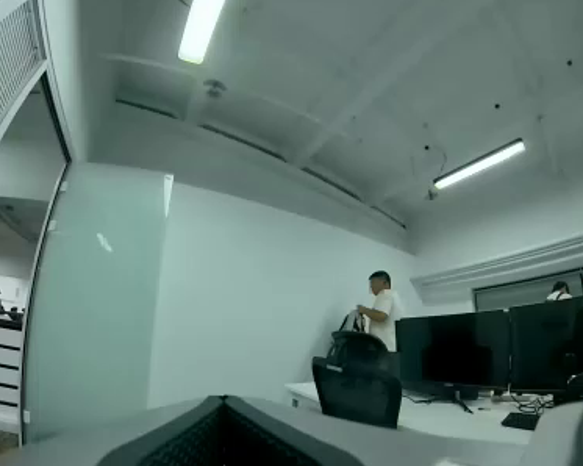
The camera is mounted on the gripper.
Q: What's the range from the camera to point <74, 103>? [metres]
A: 1.25
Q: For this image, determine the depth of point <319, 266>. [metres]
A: 2.90
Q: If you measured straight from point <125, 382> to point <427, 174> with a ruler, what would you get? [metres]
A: 4.26
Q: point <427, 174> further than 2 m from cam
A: yes
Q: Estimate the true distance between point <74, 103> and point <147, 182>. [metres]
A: 0.88
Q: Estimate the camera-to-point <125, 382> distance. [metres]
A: 1.10
